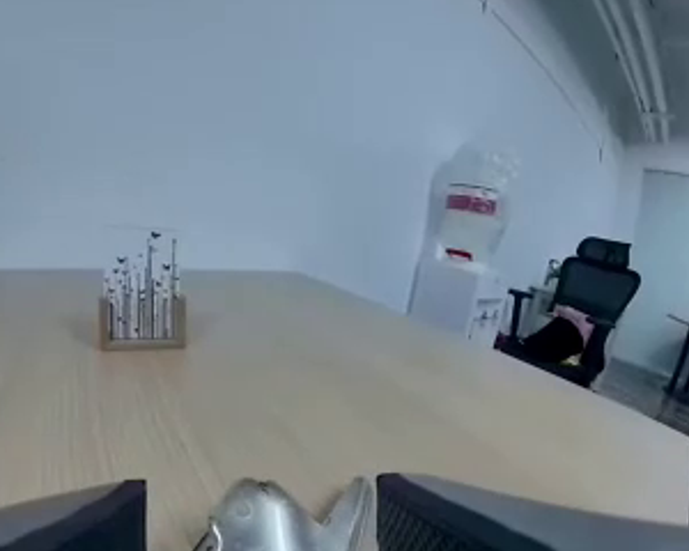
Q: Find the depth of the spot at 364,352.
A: 502 mm.
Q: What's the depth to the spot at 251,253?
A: 1011 mm.
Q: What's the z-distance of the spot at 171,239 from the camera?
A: 391 mm.
